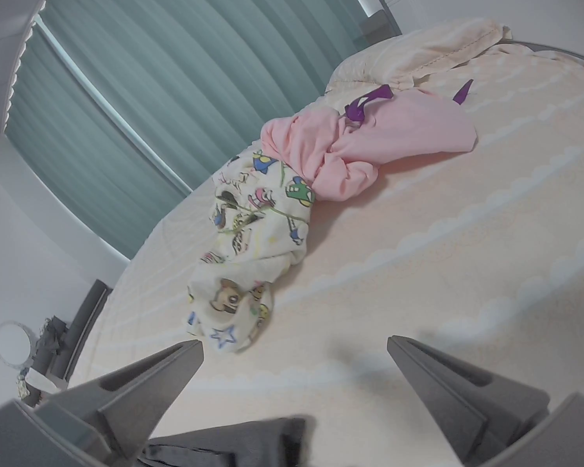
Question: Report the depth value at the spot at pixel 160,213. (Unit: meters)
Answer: Estimated at 1.763 m.

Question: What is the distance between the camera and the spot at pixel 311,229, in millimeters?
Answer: Maybe 241 mm.

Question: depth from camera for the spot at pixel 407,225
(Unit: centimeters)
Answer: Depth: 16.4 cm.

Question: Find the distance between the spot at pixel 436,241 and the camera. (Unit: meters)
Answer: Maybe 0.139 m.

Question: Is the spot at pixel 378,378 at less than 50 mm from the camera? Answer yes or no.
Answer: No

